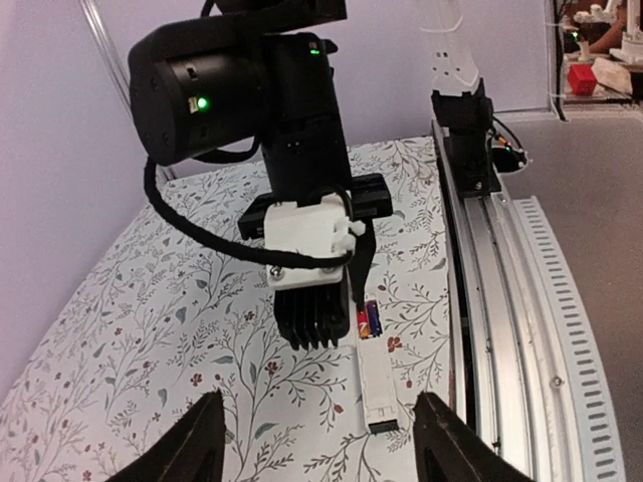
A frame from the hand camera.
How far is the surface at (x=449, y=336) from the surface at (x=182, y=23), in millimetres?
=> Approximately 338 mm.
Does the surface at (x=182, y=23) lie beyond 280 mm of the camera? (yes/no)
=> No.
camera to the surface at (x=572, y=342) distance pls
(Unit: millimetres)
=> Approximately 258 mm.
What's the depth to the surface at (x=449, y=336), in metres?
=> Approximately 0.32 m.
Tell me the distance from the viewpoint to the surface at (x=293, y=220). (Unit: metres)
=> Approximately 0.19 m.
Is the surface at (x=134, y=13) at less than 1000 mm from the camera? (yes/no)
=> Yes.
